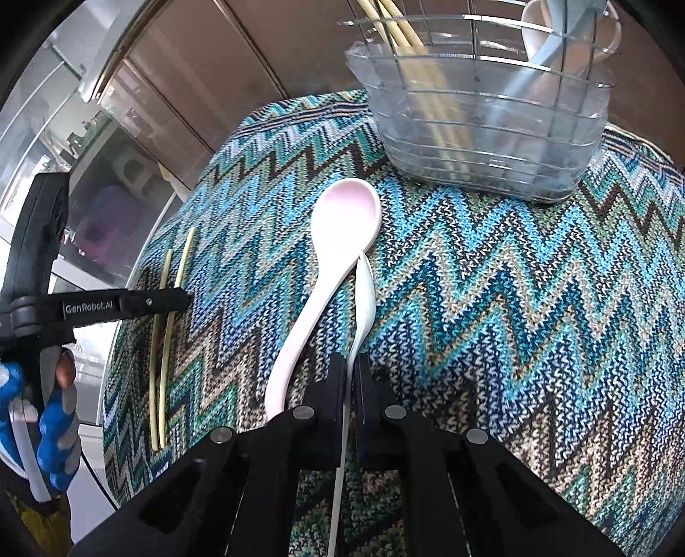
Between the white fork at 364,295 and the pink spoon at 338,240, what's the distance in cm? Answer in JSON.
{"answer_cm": 3.8}
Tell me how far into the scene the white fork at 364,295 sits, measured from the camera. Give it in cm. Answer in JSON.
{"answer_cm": 13.4}
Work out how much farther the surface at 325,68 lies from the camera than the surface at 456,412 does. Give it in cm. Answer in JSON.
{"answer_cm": 12.6}
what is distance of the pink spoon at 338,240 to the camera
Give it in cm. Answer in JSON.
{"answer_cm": 15.0}
